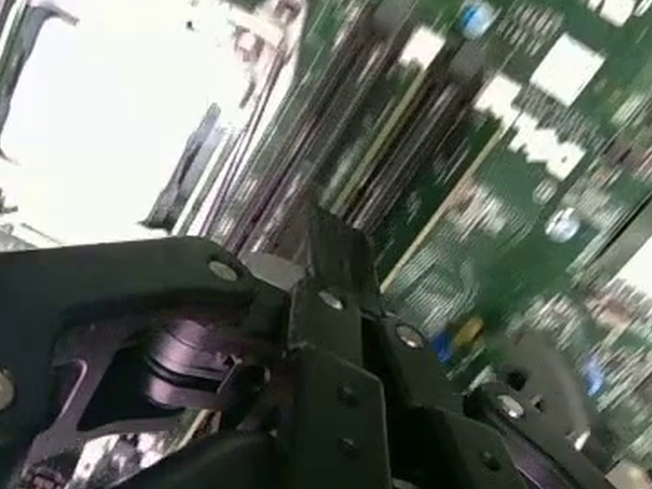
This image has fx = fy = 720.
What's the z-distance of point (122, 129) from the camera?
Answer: 18.1 centimetres or so.
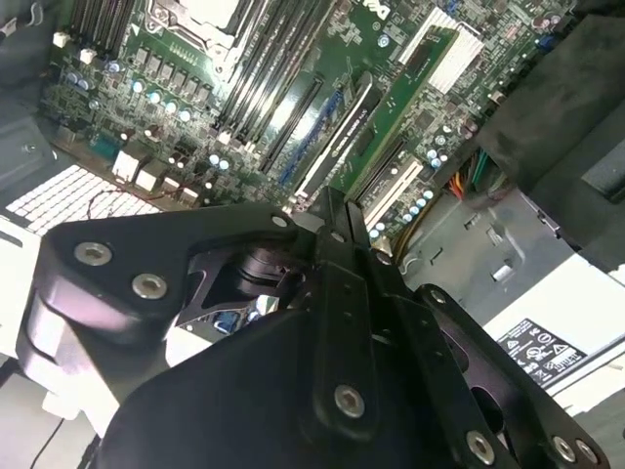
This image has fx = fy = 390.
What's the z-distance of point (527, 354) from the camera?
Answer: 22.6 centimetres or so.
